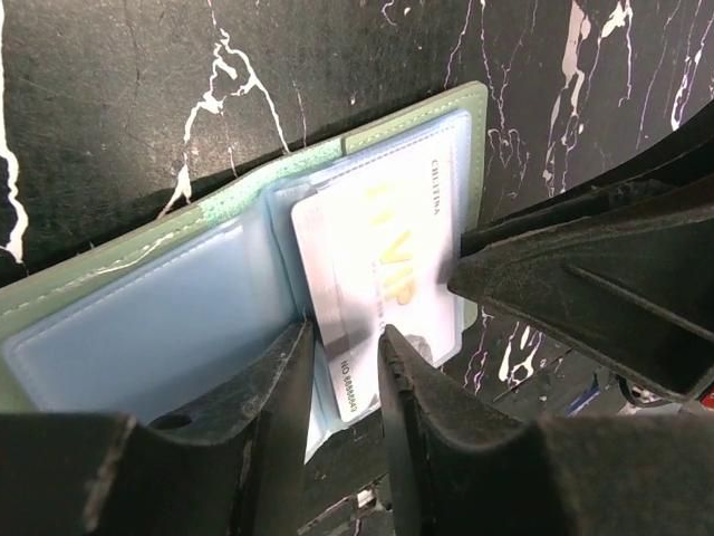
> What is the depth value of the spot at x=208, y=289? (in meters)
0.121m
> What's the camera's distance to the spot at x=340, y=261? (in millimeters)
136mm
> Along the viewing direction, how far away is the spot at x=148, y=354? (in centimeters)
11.7cm
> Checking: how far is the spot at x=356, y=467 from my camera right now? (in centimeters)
20.4cm
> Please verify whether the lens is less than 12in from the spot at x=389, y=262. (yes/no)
yes
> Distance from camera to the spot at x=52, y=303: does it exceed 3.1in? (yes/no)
yes
